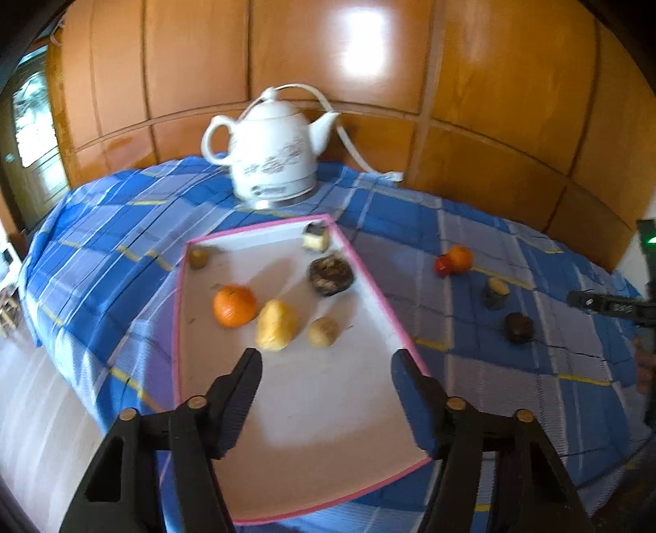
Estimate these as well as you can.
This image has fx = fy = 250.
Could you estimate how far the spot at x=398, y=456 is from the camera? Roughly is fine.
Depth: 16 cm.
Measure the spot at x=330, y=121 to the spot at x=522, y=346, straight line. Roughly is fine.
It's about 43 cm.
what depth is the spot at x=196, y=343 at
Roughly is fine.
Somewhere near 21 cm.
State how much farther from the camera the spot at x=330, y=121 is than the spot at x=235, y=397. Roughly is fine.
The spot at x=330, y=121 sits 27 cm further back.
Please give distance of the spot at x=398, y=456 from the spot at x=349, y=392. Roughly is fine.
Approximately 7 cm.
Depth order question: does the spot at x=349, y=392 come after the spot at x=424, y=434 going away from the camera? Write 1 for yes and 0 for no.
1
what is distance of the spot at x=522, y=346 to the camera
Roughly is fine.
Estimated at 23 cm.
